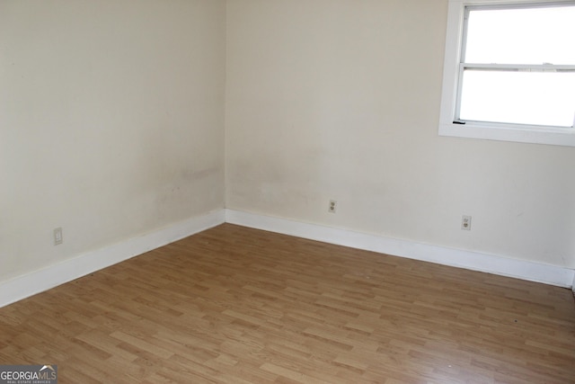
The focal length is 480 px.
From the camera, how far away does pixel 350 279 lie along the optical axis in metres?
3.73

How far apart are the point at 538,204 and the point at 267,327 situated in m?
2.31

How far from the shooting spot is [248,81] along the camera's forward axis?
15.6 ft

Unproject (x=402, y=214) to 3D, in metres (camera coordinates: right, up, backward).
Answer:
(1.01, -0.20, -4.21)

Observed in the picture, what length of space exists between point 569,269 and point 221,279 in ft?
8.68

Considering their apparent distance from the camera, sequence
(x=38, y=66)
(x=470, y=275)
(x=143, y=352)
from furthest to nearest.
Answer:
(x=470, y=275)
(x=38, y=66)
(x=143, y=352)

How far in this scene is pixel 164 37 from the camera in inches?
160

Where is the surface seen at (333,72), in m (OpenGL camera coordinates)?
(0.41, 1.07, -4.31)

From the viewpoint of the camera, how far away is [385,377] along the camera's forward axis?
2.48 metres

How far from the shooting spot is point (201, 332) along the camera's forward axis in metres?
2.86

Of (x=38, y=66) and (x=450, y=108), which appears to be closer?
(x=38, y=66)

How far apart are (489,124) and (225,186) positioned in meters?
2.60

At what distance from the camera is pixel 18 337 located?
8.89 ft

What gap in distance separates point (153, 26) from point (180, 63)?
422 mm

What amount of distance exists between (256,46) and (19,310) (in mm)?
3036

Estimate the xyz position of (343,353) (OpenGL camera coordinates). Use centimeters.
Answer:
(31, -90, -268)

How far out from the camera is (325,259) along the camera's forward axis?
4.13m

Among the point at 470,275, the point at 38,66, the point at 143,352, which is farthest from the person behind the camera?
the point at 470,275

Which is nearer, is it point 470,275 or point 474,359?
point 474,359

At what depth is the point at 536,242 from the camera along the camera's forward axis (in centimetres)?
375

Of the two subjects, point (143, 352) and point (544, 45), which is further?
point (544, 45)

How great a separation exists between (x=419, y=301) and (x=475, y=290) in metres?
0.52

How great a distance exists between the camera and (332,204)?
4523 millimetres
